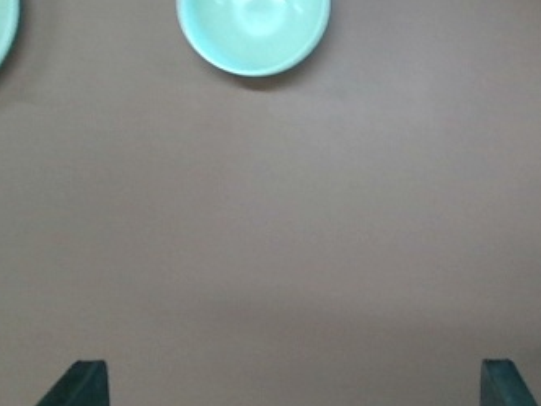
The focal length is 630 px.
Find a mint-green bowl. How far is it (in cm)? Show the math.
Location: (253, 4)
Edges: (176, 2), (329, 2)
Span in pixels = 329 - 176 = 153 px
True span ~ 14.1 cm
Depth = focal length * true span / span in pixels = 630 * 14.1 / 153 = 58.1 cm
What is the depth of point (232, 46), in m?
0.607
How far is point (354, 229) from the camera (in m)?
0.609
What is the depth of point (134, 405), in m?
0.603
